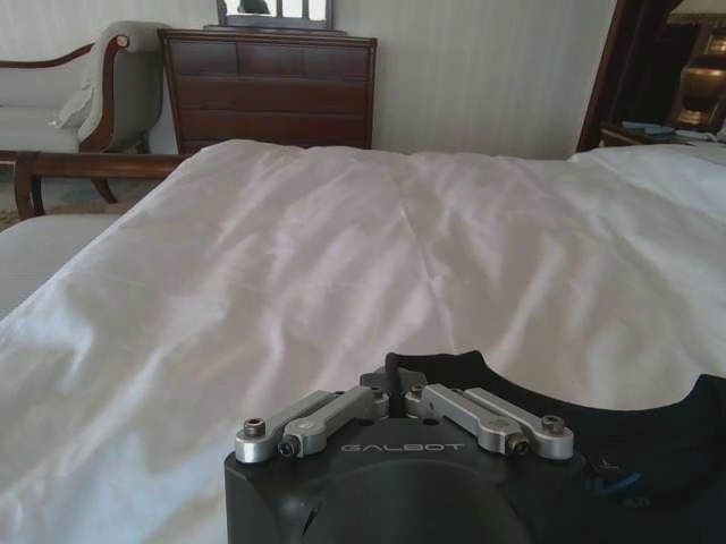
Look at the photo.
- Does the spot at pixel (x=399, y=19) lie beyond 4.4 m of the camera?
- nope
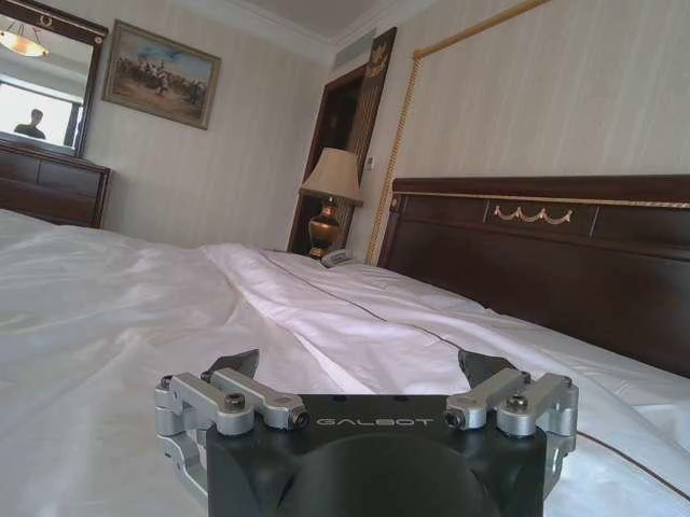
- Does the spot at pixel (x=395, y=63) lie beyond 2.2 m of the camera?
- yep
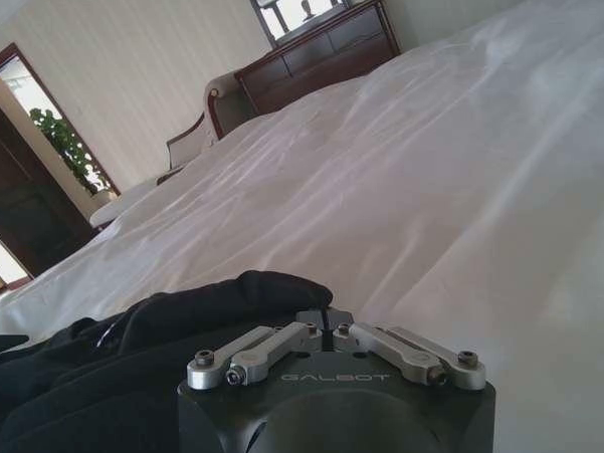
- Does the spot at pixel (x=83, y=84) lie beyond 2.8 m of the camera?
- yep
